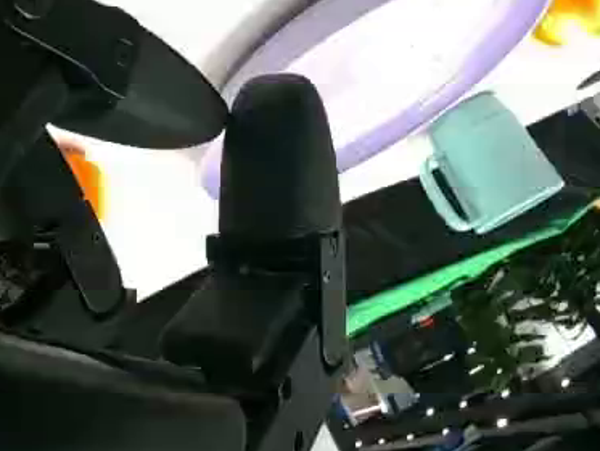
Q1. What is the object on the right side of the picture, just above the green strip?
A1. It is a light teal mug with a handle.

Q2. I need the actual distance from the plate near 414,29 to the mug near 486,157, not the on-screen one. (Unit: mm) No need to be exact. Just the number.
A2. 204

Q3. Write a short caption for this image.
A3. Robot gripper over a tabletop with dishes

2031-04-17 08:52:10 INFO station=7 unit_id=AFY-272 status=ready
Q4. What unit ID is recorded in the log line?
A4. The unit ID in the log line is AFY-272.

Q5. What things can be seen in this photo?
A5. The photo shows black gripper parts, a purple-rimmed plate, a light teal mug, some orange objects, a white surface, a green strip and some greenery.

